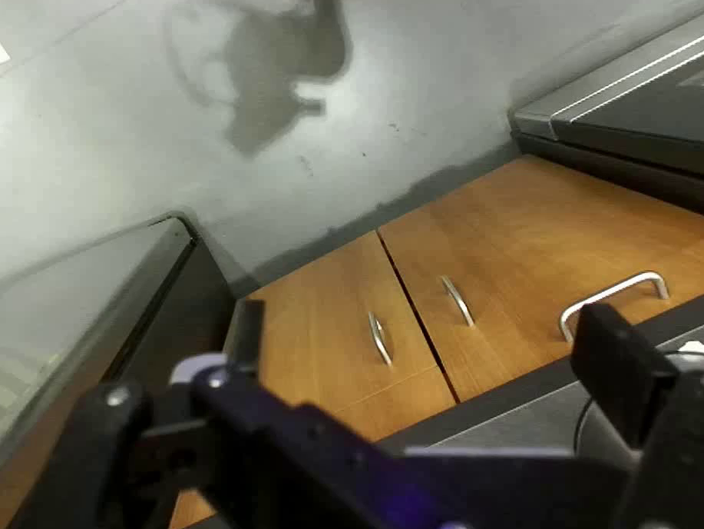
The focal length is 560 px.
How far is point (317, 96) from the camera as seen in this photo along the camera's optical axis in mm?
1248

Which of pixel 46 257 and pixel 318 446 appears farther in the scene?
pixel 46 257

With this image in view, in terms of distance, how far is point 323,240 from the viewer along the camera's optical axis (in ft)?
4.425

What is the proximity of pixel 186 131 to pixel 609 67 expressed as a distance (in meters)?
0.880

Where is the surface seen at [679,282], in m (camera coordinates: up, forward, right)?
(-0.017, 0.554, 0.309)

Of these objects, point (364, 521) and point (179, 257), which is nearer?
point (364, 521)

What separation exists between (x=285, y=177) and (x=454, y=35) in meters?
0.478

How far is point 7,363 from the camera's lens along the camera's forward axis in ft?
2.359

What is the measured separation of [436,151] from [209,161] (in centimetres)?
51.9

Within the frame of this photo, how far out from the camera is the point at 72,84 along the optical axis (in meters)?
1.195

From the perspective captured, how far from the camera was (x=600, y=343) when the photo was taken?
149 millimetres

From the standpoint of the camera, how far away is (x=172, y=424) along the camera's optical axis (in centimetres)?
10.9

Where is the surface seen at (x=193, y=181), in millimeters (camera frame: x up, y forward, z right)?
(192, 1278, -365)

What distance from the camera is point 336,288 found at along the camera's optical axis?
100.0cm

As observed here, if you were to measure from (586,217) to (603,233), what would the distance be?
0.063m

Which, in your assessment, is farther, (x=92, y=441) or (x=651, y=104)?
(x=651, y=104)

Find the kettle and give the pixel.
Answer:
[603, 434]

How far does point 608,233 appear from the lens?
0.709 metres
